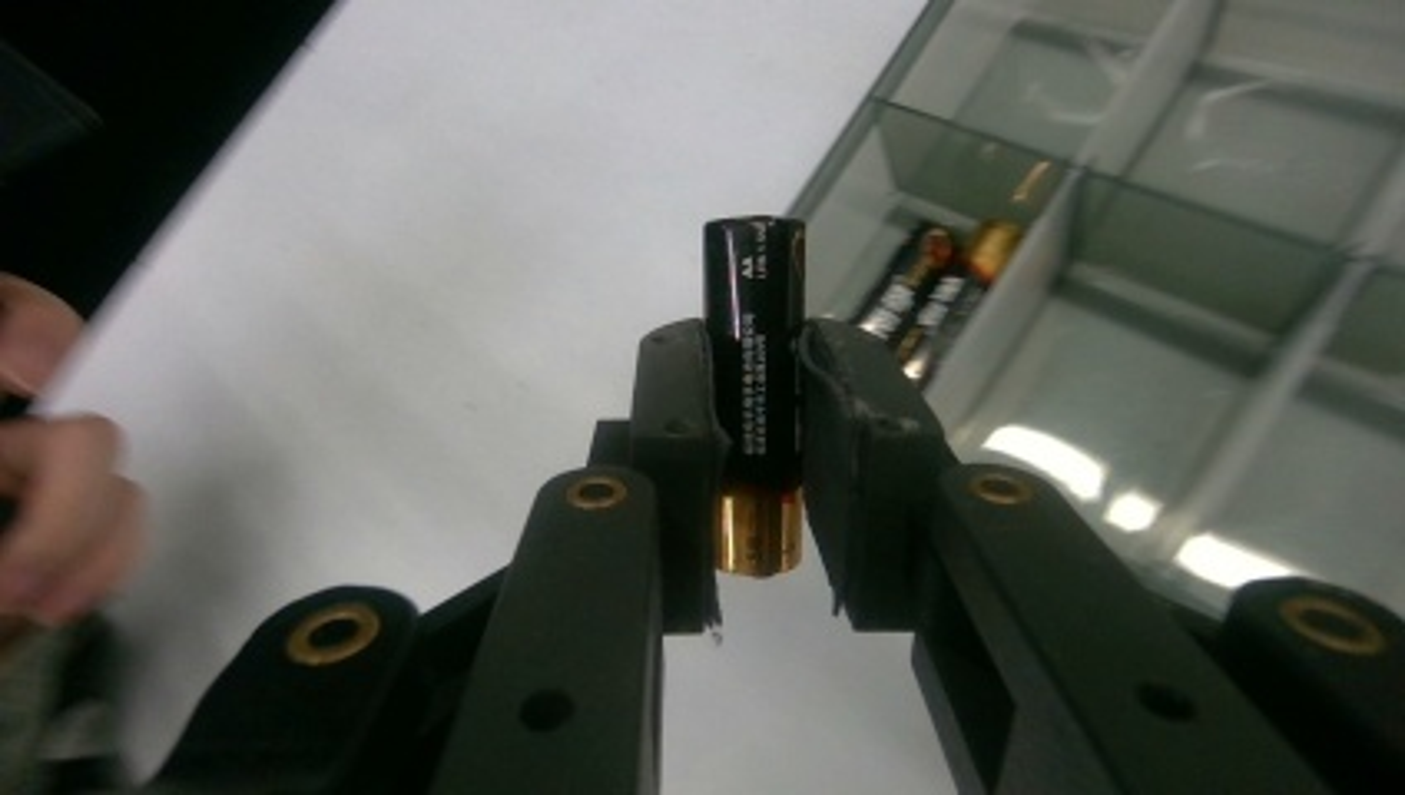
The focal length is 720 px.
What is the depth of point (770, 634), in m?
0.178
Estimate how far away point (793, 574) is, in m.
0.180
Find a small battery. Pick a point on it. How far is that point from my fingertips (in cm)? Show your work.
Where the fingertips would meet: pixel (758, 439), depth ≈ 11.2 cm
Small battery: pixel (753, 246), depth ≈ 8.5 cm
Forward = object depth - fingertip depth = 8.5 - 11.2 = -2.7 cm
Right of the fingertips ≈ -0.3 cm
Down from the fingertips ≈ -2.4 cm
Distance = √(forward² + right² + down²) = √((-2.7)² + (-0.3)² + (-2.4)²) = 3.6 cm
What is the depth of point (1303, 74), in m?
0.171
